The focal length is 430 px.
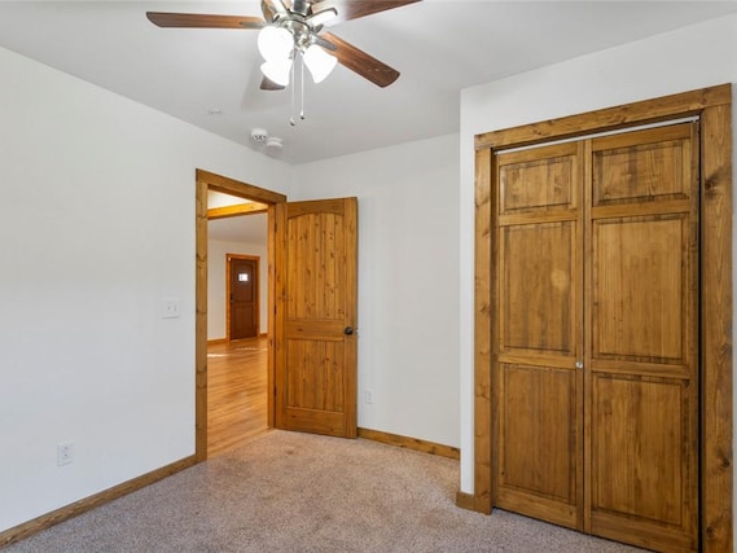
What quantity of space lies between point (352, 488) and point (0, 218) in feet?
8.15

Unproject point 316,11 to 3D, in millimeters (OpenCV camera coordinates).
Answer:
(-178, -909, 1461)

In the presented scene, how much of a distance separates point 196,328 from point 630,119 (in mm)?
2974

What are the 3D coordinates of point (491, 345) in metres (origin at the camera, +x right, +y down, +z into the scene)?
(0.71, 0.39, 2.46)

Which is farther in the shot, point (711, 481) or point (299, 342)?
point (299, 342)

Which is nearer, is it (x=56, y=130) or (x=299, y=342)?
(x=56, y=130)

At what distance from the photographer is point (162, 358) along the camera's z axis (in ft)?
9.48

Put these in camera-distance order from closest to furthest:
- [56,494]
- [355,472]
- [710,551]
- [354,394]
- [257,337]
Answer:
[710,551] < [56,494] < [355,472] < [354,394] < [257,337]

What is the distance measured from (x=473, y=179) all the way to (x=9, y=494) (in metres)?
2.97

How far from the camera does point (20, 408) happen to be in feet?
7.18

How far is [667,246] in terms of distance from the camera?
2070 mm

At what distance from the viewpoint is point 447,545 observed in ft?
7.05

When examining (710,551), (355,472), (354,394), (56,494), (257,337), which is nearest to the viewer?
(710,551)

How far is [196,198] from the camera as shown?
10.3 feet

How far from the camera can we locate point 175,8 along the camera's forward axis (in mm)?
1836

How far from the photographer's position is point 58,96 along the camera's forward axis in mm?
2356

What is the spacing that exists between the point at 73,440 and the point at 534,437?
259 cm

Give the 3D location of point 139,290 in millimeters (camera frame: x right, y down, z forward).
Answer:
(-1483, 92, 2750)

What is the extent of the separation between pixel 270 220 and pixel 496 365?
2509mm

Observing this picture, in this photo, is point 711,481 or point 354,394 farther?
point 354,394

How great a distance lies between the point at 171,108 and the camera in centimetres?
283

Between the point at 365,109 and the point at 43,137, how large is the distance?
1859mm

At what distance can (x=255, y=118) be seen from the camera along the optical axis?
2982 millimetres
